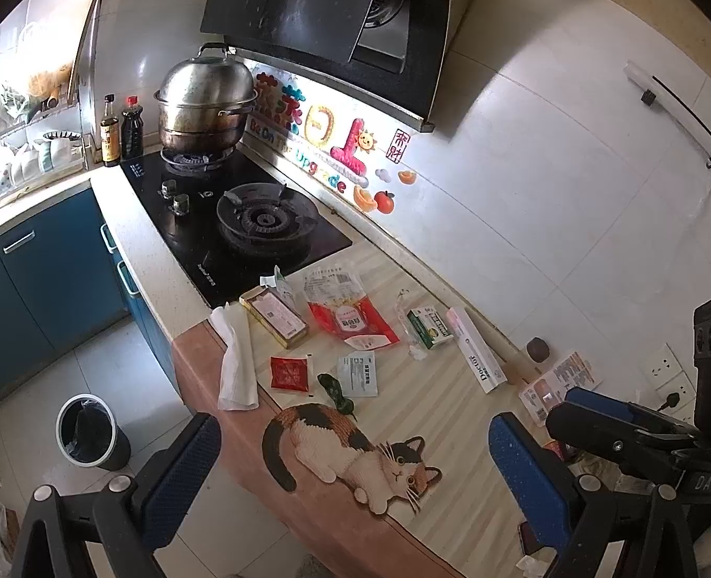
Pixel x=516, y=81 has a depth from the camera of 43.8 cm.
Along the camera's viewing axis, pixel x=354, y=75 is 55.7 cm out.
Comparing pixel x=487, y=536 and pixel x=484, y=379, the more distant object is pixel x=484, y=379.
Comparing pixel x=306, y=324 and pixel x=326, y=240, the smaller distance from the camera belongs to pixel x=306, y=324.
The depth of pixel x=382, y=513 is 40.2 cm.
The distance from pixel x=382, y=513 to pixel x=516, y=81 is 77.2 cm.
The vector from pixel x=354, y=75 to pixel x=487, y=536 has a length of 91.4 cm.
